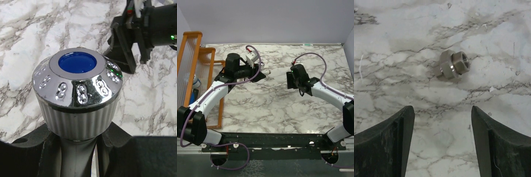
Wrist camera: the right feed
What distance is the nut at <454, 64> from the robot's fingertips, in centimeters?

6.7 cm

